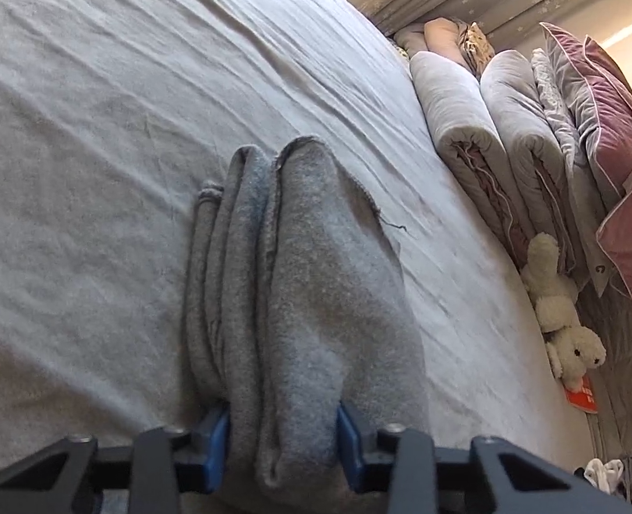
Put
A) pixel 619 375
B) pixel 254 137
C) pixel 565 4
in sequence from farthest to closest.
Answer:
pixel 565 4, pixel 619 375, pixel 254 137

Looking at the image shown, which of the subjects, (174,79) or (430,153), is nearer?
(174,79)

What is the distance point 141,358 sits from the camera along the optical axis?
15.0cm

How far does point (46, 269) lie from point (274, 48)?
39.6 cm

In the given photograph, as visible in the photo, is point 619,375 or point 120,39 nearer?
point 120,39

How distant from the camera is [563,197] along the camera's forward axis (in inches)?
32.85

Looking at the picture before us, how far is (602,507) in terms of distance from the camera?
0.186 feet

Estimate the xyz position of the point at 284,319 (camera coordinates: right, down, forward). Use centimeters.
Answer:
(-1.1, 2.2, 15.1)

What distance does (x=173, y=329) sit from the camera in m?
0.167

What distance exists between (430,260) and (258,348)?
1.172 feet

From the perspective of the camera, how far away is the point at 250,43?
16.27 inches

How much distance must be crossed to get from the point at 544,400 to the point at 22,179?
74.3 centimetres

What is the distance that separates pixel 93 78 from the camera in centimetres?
20.8

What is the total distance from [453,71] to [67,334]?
1.182 m

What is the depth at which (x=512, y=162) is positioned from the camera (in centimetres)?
83.6

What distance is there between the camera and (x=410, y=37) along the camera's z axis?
6.796 ft

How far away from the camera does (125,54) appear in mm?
242

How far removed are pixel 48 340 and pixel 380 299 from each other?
0.132m

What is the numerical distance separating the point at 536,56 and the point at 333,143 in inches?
42.93

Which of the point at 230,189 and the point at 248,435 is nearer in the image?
the point at 248,435

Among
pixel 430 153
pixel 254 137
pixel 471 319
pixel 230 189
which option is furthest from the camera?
pixel 430 153

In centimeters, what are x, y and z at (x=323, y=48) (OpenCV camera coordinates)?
(1.6, -32.5, 62.3)

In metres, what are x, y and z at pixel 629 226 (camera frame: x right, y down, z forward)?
(0.636, -0.080, 0.711)
